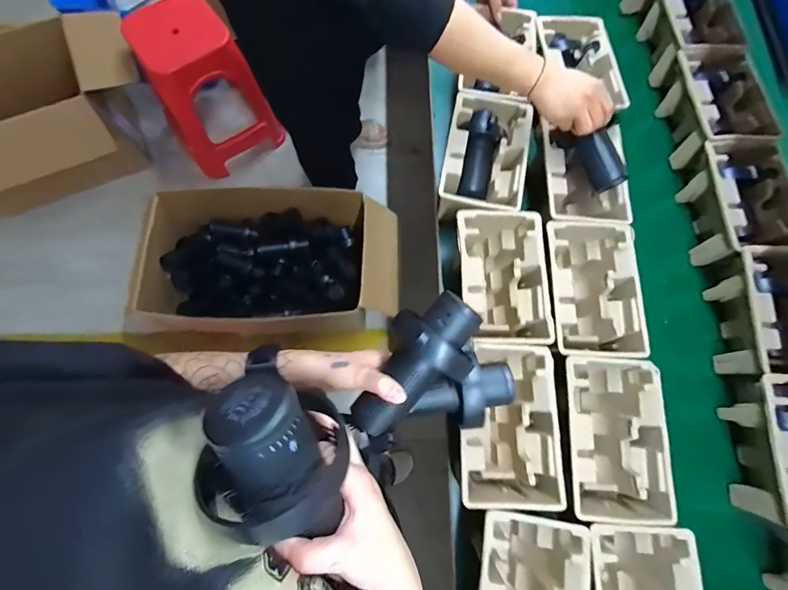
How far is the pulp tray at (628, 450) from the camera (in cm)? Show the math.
Opposite edges: (616, 358), (626, 524)
Physical size ≈ 26.0 cm
Size in the image = √((626 - 616)² + (524 - 358)²) = 166 px
Focal length ≈ 370 px
Distance = focal length · physical size / size in the image = 370 · 26.0 / 166 = 58.0 cm
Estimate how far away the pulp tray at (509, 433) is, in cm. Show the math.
Opposite edges: (511, 344), (514, 510)
Physical size ≈ 26.2 cm
Size in the image = √((514 - 511)² + (510 - 344)²) = 166 px
Distance = focal length · physical size / size in the image = 370 · 26.2 / 166 = 58.4 cm
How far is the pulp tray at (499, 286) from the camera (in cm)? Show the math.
Opposite edges: (499, 211), (510, 343)
Physical size ≈ 22.7 cm
Size in the image = √((510 - 499)² + (343 - 211)²) = 132 px
Distance = focal length · physical size / size in the image = 370 · 22.7 / 132 = 63.6 cm
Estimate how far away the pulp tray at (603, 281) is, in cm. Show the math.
Opposite edges: (591, 222), (603, 356)
Physical size ≈ 23.1 cm
Size in the image = √((603 - 591)² + (356 - 222)²) = 135 px
Distance = focal length · physical size / size in the image = 370 · 23.1 / 135 = 63.3 cm
